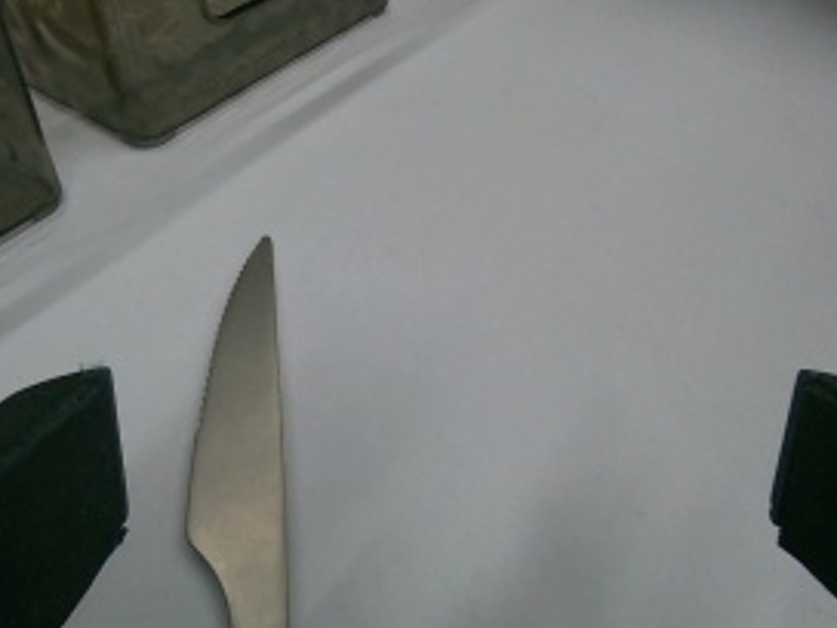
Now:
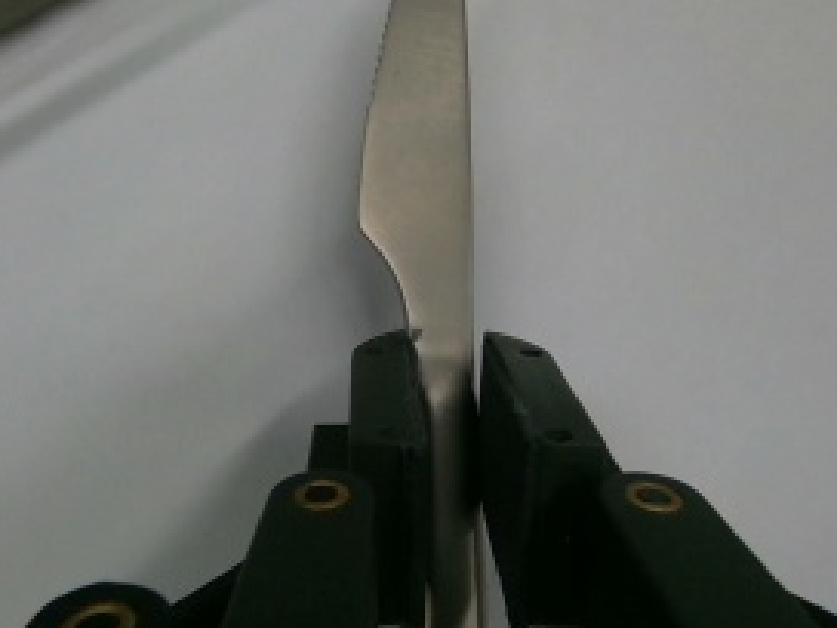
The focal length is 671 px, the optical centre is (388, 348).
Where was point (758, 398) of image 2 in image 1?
[585, 597]
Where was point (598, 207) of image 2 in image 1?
[434, 425]
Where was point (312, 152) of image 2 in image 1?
[172, 395]
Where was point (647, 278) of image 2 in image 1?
[480, 489]
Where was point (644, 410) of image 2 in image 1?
[483, 622]
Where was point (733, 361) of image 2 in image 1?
[561, 562]
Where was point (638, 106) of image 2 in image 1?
[465, 326]
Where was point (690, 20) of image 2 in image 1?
[507, 244]
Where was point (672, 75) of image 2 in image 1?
[493, 295]
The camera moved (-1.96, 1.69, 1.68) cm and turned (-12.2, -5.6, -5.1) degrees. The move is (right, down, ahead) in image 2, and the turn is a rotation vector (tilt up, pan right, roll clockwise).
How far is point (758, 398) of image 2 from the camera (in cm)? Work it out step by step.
In image 1: (585, 597)
Lens distortion: small
Corrected for the turn = (585, 597) rotated by (12.2, 5.6, 5.1) degrees = (629, 468)
Disparity in x = 629 − 758 = -129 px
Pixels from centre = 629 − 388 = 241 px
Depth = (focal length × move right − pixels from centre × move ahead) ÷ disparity = (671 × (-1.96) − 241 × 1.68) ÷ (-129) = (-1315.16 − 404.88) ÷ (-129) = -1720.04 ÷ (-129) = 13.3 cm
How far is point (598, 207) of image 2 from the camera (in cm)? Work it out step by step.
In image 1: (434, 425)
Lens distortion: small
Corrected for the turn = (434, 425) rotated by (12.2, 5.6, 5.1) degrees = (500, 288)
Disparity in x = 500 − 598 = -98 px
Pixels from centre = 500 − 388 = 112 px
Depth = (focal length × move right − pixels from centre × move ahead) ÷ disparity = (671 × (-1.96) − 112 × 1.68) ÷ (-98) = (-1315.16 − 188.16) ÷ (-98) = -1503.32 ÷ (-98) = 15.3 cm
